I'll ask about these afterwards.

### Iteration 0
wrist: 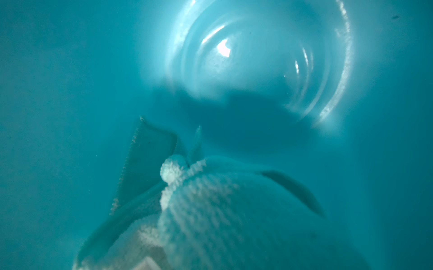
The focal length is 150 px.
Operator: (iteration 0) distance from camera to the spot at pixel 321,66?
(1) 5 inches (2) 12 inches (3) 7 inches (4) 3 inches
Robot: 1
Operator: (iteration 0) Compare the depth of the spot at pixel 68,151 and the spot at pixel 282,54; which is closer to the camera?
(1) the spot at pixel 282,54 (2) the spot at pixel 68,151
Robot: 2

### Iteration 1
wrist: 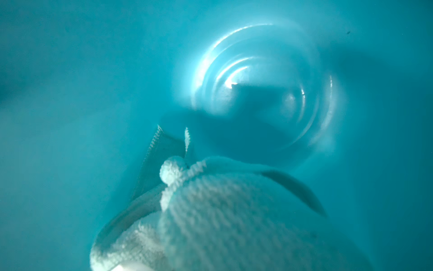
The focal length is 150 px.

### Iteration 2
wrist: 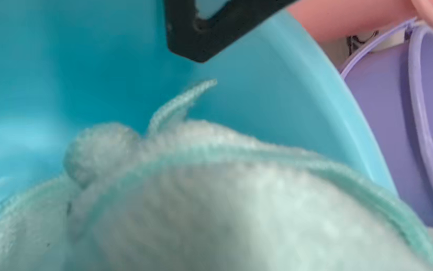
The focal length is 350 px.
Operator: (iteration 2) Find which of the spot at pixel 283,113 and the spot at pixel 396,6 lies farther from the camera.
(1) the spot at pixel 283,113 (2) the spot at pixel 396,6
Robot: 2
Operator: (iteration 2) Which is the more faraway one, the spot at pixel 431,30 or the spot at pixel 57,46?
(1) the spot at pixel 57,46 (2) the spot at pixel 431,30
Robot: 2
